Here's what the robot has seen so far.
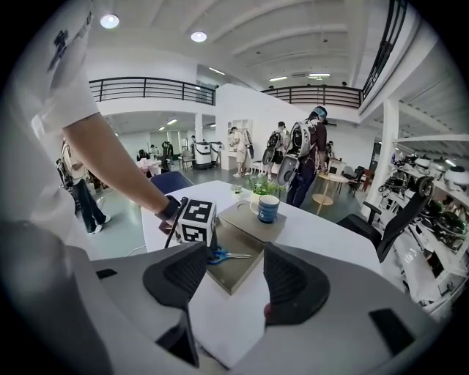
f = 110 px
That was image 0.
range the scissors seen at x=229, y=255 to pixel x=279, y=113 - 12 ft
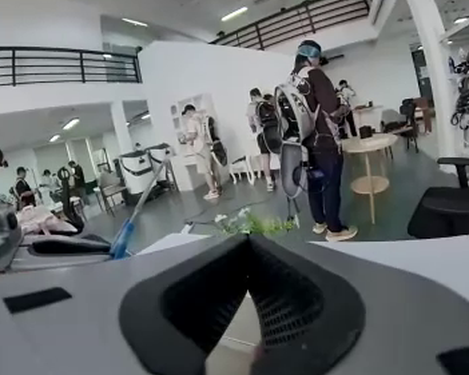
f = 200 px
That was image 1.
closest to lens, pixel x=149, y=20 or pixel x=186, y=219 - pixel x=186, y=219
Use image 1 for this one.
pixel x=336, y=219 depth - 5 ft
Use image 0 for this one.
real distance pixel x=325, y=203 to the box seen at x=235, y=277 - 6 ft
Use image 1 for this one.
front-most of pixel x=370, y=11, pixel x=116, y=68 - pixel x=370, y=11
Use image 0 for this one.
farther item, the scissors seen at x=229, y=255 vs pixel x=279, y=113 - pixel x=279, y=113
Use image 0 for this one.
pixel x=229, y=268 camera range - 1 ft
